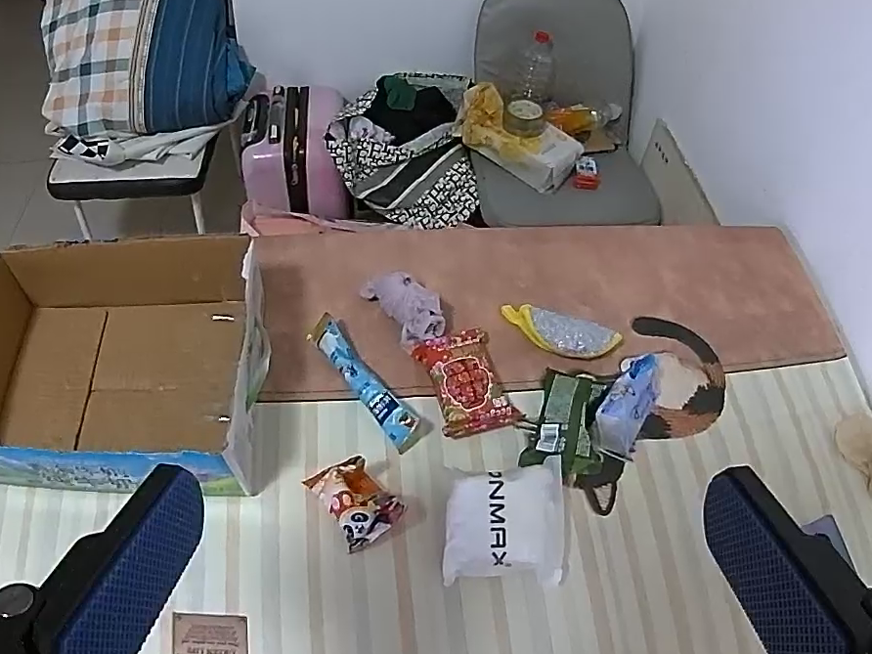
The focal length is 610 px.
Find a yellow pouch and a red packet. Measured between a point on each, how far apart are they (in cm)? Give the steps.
Yellow pouch: pixel (561, 328), depth ≈ 65.3 cm
Red packet: pixel (465, 382), depth ≈ 60.8 cm
Difference across the image ≈ 11.8 cm
Depth difference = 65.3 − 60.8 = 4.5 cm
Total distance = √(difference across the image² + depth difference²) = √(11.8² + 4.5²) = 12.6 cm
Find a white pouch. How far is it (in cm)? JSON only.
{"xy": [504, 529], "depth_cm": 48.4}
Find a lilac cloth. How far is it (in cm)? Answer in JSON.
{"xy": [407, 304], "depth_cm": 64.8}
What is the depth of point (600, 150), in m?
1.381
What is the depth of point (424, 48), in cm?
134.3
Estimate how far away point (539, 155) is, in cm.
122.9
